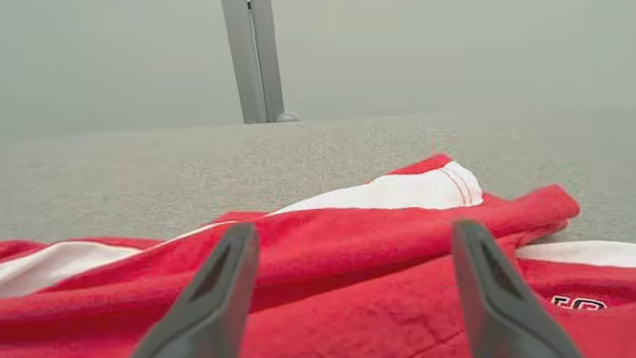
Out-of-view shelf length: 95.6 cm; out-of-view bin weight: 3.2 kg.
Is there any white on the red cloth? Yes, it has white parts.
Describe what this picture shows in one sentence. A crumpled red and white piece of fabric lies on a grey surface, with two blurry dark gripper fingers in the foreground and a metal post behind it.
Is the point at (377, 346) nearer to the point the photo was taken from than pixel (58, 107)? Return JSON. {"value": true}
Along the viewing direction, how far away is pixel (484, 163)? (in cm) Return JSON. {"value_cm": 37.6}
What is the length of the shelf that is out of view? The shelf is 95.6 cm long.
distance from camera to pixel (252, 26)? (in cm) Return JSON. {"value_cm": 76.2}
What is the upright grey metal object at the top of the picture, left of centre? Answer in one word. Post
